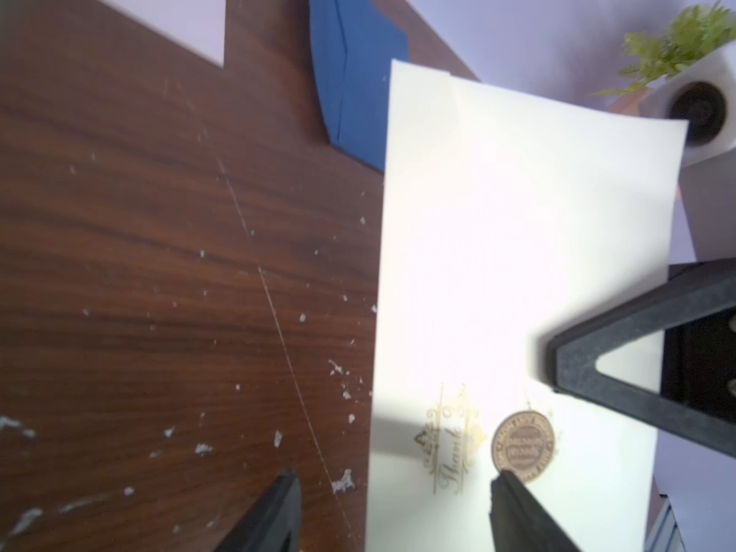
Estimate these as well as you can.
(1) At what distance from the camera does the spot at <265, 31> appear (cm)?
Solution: About 23.8 centimeters.
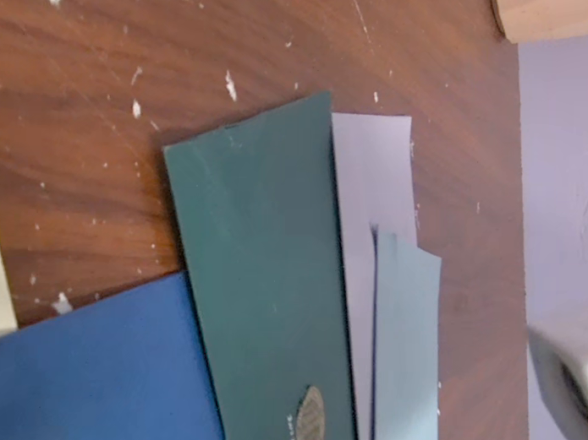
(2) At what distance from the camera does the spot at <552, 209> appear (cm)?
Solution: About 68.0 centimeters.
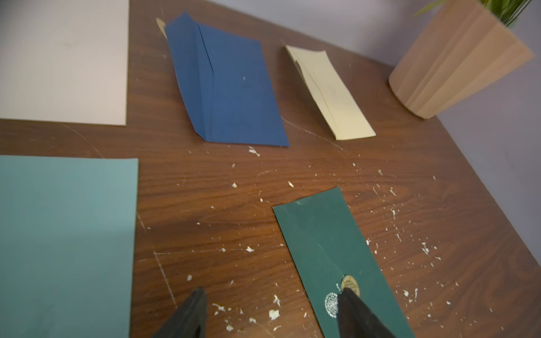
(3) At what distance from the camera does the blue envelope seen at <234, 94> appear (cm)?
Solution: About 26.4 centimeters.
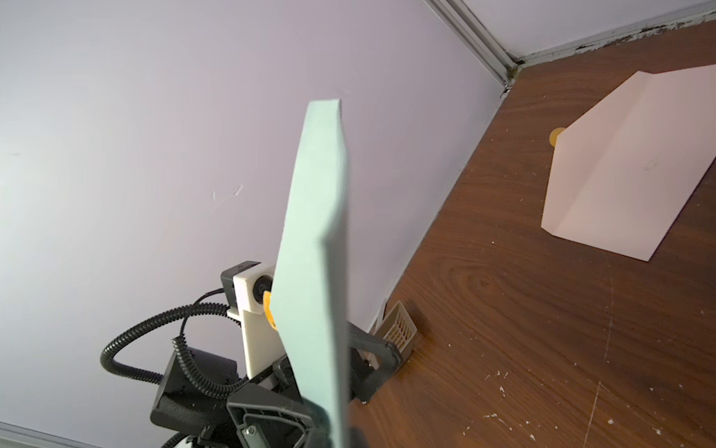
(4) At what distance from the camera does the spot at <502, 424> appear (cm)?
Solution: About 42.9 centimeters.
